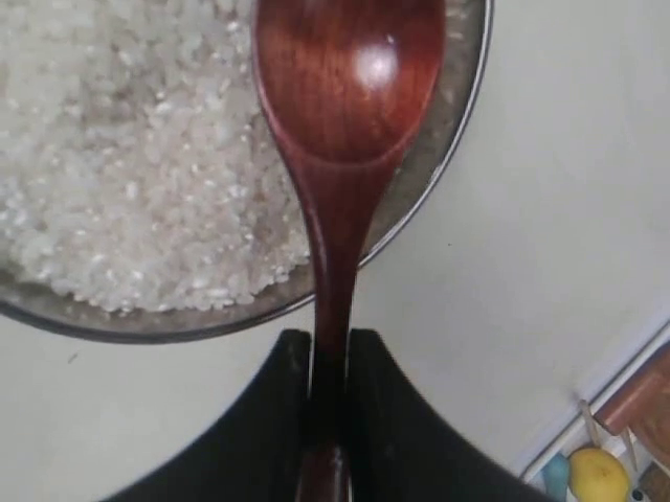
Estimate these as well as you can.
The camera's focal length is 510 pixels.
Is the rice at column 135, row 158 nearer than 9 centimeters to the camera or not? no
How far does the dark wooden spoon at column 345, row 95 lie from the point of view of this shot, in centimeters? 9.7 centimeters
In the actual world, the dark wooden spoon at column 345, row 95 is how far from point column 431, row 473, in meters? 0.065 meters
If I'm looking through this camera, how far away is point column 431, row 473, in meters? 0.065 meters
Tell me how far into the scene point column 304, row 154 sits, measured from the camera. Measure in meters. 0.097 meters
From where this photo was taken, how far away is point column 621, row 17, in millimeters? 256 millimeters
